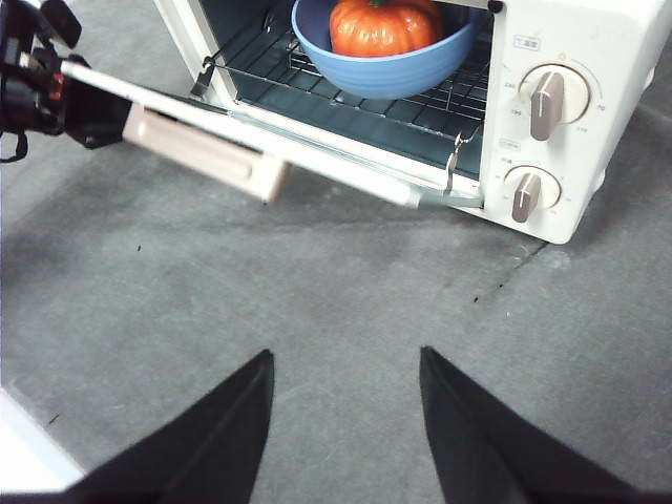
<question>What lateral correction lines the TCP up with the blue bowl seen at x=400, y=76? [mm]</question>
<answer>38 mm to the right.</answer>
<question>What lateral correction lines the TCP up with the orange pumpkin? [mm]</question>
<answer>14 mm to the right.</answer>
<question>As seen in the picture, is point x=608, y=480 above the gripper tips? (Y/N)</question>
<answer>N.</answer>
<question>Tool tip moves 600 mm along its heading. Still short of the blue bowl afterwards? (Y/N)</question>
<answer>N.</answer>
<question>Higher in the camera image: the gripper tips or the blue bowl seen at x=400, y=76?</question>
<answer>The blue bowl seen at x=400, y=76.</answer>
